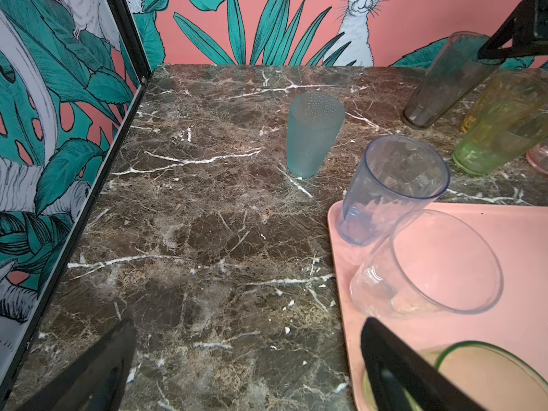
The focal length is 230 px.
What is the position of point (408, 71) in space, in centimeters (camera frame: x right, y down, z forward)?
(32.9, -31.2, 61.2)

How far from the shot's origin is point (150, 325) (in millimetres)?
284

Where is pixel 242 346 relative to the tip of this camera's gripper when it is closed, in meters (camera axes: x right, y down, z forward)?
(-0.028, 0.114, 0.191)

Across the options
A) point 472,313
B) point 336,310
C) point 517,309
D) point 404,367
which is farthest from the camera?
point 517,309

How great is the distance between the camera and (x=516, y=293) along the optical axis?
35.3cm

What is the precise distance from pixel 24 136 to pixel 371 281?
48.3 cm

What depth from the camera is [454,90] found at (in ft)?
1.438

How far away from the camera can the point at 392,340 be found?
84 millimetres

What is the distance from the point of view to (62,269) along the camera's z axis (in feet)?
1.020

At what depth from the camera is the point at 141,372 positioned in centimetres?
26.0

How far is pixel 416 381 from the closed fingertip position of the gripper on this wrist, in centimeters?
5.7

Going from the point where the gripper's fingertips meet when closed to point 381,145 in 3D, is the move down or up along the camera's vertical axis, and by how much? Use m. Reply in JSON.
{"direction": "up", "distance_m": 0.114}

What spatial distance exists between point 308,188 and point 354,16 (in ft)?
1.357

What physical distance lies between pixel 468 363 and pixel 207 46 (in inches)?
26.78

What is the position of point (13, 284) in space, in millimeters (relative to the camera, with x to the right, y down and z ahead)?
(-363, 104, 281)

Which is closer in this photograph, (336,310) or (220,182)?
(336,310)

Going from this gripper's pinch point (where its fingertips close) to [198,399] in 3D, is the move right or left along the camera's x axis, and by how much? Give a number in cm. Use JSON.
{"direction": "left", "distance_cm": 7.3}

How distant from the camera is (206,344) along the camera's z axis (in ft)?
0.926

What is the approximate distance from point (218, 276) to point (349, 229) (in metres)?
0.194

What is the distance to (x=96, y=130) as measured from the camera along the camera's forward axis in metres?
0.430

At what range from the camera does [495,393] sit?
0.599ft

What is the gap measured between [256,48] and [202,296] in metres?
0.556

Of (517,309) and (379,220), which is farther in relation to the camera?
(517,309)

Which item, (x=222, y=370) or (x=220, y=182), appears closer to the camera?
(x=222, y=370)

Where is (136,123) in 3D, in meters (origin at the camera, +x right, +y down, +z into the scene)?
(-0.296, -0.165, 0.458)

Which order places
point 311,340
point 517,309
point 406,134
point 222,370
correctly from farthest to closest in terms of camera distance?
point 406,134 > point 517,309 > point 311,340 > point 222,370

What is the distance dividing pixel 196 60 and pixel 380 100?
0.463 metres
